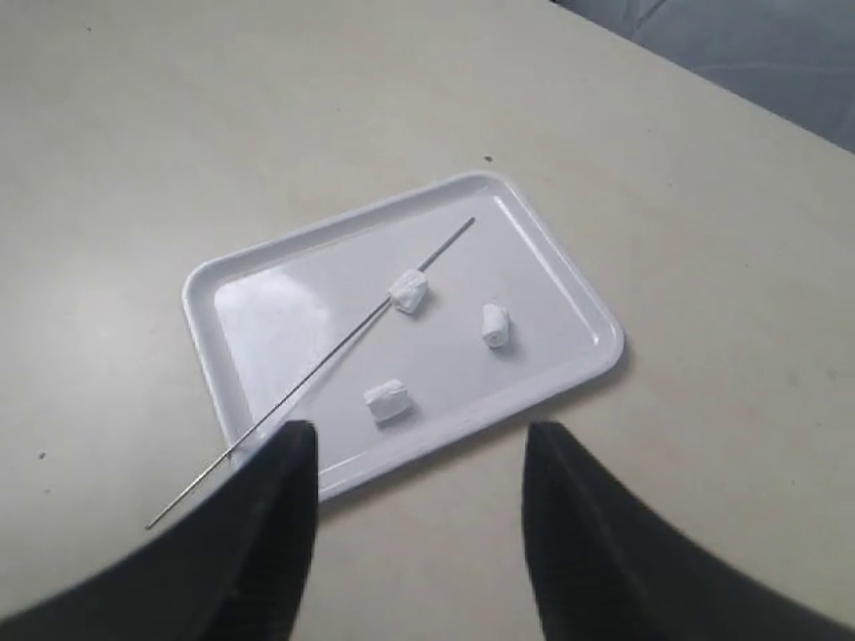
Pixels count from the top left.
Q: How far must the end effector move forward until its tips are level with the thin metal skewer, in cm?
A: Roughly 33.7 centimeters
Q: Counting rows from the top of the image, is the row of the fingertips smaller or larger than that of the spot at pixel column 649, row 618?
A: Smaller
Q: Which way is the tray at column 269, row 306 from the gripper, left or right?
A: Left
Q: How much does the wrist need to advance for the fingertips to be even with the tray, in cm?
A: Roughly 34.0 centimeters
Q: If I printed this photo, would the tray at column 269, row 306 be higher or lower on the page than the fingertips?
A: Higher
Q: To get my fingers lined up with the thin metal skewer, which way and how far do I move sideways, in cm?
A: Left by 2.7 centimeters
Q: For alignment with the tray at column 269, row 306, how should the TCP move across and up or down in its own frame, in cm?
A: Left by 10.8 centimeters, then down by 10.2 centimeters
